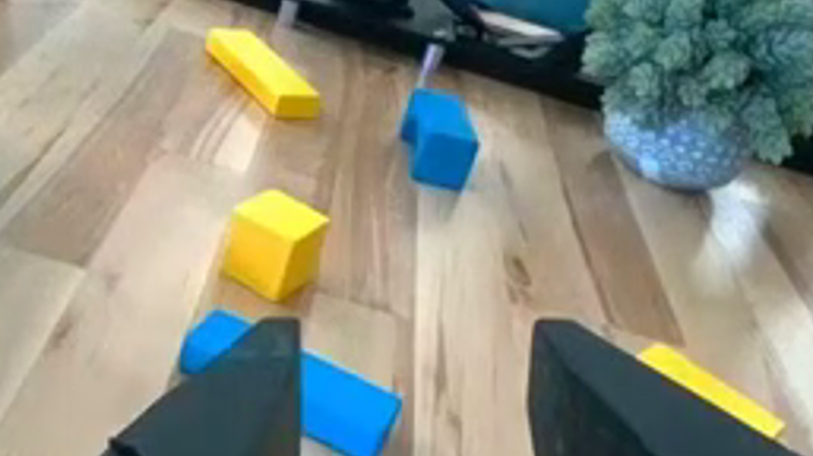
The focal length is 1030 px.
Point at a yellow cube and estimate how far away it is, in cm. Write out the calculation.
Location: (279, 229)
Edges: (262, 291), (287, 193)
Apparent size = sqrt((287 - 262)^2 + (291 - 193)^2) = 101 px
Real size ≈ 4.3 cm
Distance from the camera = focal length * real size / apparent size = 1030 * 4.3 / 101 = 43.9 cm
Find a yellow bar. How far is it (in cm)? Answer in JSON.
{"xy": [245, 55], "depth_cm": 60.2}
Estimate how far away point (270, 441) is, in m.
0.081
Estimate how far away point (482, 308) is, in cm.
45.1
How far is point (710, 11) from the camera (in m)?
0.588
